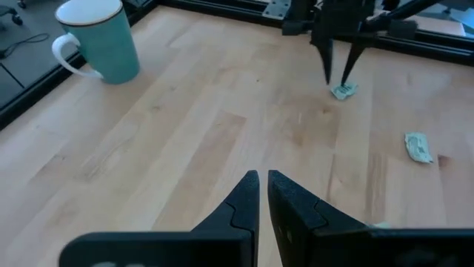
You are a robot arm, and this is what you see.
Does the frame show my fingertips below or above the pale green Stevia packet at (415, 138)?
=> In the frame, the fingertips are below the pale green Stevia packet at (415, 138).
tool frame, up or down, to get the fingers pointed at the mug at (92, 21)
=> For pointing at the mug at (92, 21), the required vertical shift in gripper coordinates is up.
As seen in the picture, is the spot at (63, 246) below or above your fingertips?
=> The spot at (63, 246) appears below the fingertips in the picture.
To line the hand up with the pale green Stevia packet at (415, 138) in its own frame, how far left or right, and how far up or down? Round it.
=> It's 0.25 m right and 0.07 m down in the gripper's frame.
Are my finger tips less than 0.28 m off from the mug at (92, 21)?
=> No.
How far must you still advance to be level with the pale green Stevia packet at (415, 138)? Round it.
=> 0.23 m ahead.
